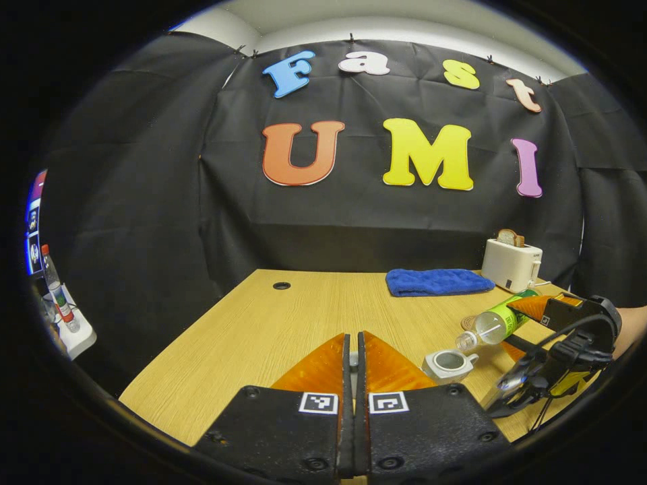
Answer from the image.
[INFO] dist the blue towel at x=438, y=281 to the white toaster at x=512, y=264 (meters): 0.242
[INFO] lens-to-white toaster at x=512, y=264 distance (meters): 0.439
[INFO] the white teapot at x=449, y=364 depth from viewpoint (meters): 0.203
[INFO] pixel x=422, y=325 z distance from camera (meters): 0.377
